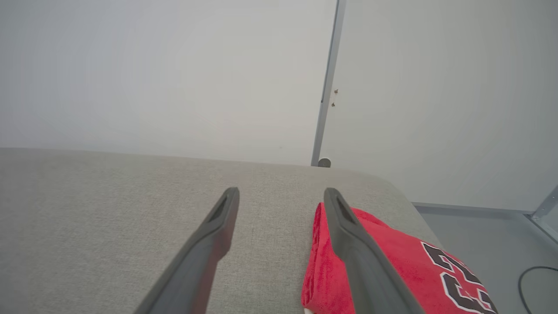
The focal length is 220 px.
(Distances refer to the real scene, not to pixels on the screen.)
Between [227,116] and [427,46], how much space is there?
1.987 feet

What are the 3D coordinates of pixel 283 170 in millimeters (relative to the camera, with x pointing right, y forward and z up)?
(11, 454, -30)

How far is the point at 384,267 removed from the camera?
0.06m

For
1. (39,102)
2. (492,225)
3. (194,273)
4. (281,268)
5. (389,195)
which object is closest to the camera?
(194,273)

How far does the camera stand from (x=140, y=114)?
61.6 centimetres

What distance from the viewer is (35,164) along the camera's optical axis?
411 millimetres

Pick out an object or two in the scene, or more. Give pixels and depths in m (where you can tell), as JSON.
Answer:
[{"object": "garment", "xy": [401, 262], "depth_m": 0.243}, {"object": "black cable", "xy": [520, 281]}]

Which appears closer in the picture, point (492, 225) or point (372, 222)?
point (372, 222)

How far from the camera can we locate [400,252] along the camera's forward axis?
25.8 centimetres

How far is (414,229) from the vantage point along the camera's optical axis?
0.34 metres

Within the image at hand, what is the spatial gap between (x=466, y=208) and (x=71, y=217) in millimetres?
1196

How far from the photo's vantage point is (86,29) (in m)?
0.52

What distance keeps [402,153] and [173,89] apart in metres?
0.76

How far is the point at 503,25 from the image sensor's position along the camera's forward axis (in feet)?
1.88

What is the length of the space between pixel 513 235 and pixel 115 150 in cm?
142.6

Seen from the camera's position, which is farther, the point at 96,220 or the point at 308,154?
the point at 308,154

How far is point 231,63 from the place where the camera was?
0.56 m

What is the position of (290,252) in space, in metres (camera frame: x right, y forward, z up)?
(0.015, 0.275, -0.123)
